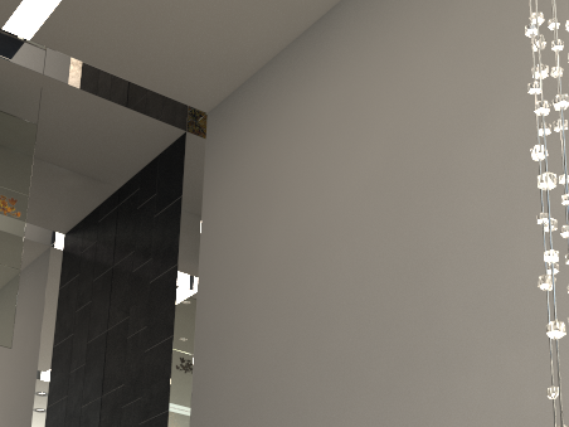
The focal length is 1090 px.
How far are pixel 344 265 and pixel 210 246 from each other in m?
1.60

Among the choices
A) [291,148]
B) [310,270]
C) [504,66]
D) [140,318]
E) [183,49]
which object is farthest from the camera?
[140,318]

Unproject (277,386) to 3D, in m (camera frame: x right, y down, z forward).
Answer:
(-0.04, 1.01, 6.33)

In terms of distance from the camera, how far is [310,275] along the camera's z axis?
6418 millimetres

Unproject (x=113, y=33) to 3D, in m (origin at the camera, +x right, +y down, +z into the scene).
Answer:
(-1.13, -1.17, 7.39)

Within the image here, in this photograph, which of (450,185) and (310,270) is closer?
(450,185)

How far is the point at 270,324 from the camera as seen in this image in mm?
6606

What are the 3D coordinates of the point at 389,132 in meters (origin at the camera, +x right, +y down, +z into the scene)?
(0.58, -0.43, 6.21)

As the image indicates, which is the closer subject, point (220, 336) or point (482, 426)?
point (482, 426)

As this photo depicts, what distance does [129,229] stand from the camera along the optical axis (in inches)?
344

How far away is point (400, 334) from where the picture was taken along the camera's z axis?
5571mm

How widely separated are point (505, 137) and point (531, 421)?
144 centimetres

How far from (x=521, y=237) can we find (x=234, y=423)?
234 centimetres

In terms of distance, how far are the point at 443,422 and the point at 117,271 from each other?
419cm

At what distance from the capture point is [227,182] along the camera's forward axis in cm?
761

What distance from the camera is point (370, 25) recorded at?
672 cm

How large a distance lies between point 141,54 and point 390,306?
287 cm

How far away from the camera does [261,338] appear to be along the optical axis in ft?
21.8

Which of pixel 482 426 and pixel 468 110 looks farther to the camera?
pixel 468 110

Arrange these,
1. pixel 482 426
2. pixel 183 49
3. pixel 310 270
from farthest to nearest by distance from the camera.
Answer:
pixel 183 49 → pixel 310 270 → pixel 482 426

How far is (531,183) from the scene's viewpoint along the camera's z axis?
5165 mm

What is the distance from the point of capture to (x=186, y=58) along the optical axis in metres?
7.62

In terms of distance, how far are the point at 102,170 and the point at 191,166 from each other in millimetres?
1109
